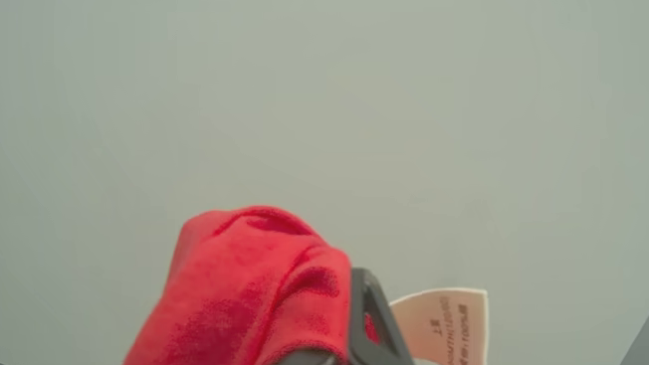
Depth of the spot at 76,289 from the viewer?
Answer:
25.7 inches
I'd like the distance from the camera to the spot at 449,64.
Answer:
20.3 inches
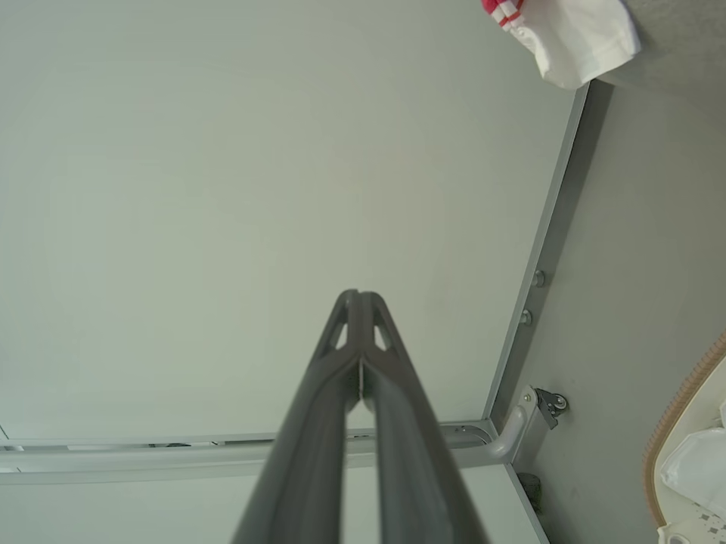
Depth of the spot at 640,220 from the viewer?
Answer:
22.5 inches
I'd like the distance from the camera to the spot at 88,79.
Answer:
19.9 inches
